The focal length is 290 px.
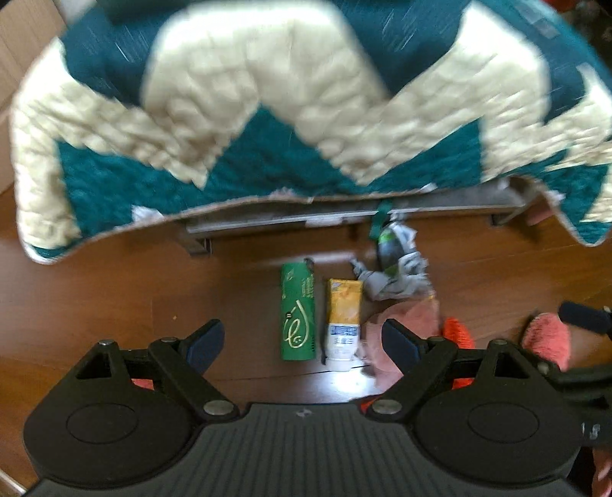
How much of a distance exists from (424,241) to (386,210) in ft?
0.50

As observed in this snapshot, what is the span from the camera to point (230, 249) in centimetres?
46.1

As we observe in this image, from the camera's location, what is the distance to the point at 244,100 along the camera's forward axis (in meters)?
0.14

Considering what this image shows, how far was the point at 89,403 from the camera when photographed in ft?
0.16

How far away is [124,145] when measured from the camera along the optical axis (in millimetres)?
156

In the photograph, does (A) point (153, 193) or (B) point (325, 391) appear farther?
(B) point (325, 391)

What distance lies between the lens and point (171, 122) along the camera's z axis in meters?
0.14

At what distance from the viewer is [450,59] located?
11.2cm

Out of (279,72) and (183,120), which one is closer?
(279,72)

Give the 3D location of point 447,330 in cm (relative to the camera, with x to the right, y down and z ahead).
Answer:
(21.1, 11.1, 37.7)

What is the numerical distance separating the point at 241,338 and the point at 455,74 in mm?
427

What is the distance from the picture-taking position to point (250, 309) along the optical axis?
1.446 ft

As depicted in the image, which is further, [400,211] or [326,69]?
[400,211]

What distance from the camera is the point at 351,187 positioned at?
23.7 centimetres

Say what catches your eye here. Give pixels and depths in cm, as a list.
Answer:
- blanket-covered bench (268, 126): 15.6 cm
- yellow tube (343, 324): 39.0 cm
- green can (298, 311): 39.4 cm
- wood floor (115, 298): 43.0 cm
- crumpled paper (398, 273): 36.7 cm

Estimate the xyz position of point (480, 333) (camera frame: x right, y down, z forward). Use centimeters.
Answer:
(32.0, 14.1, 43.6)

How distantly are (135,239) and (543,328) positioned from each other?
0.77m

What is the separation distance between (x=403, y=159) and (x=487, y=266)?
1.310ft
